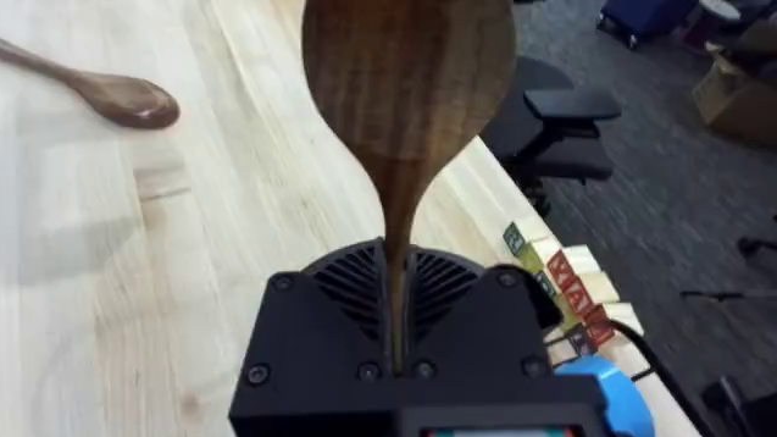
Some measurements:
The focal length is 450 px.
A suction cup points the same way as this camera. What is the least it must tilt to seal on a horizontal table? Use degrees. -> 40 deg
